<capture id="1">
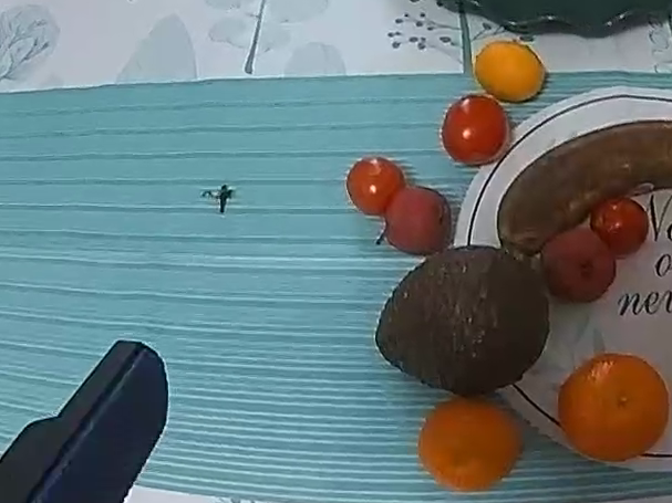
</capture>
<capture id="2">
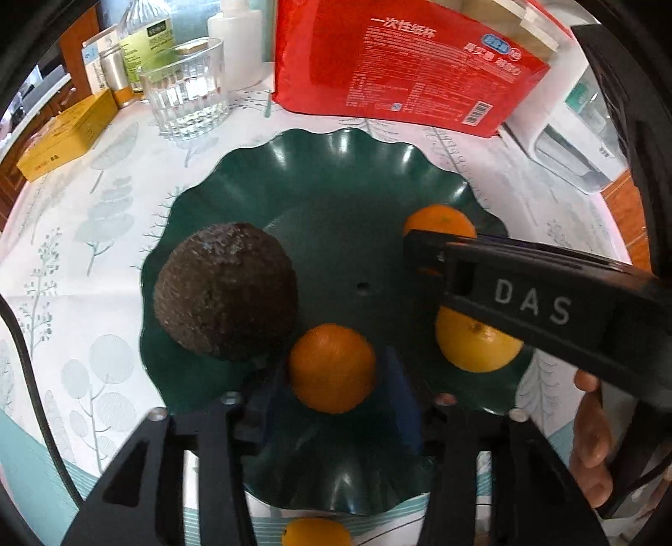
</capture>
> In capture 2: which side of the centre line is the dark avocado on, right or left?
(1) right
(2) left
2
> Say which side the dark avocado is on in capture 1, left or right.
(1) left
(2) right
2
